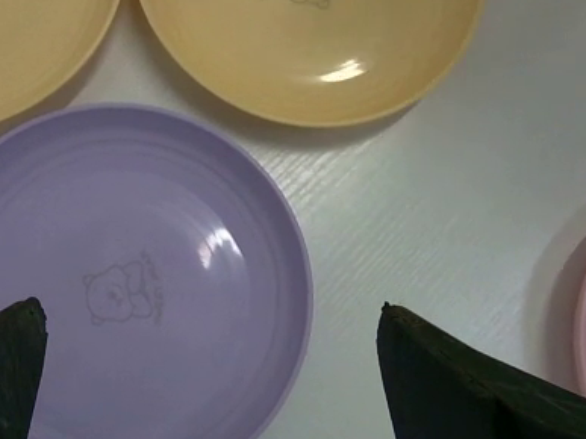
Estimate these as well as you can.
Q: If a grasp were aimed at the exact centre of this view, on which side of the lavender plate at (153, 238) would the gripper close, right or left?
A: Right
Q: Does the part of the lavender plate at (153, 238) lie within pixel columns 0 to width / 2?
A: Yes
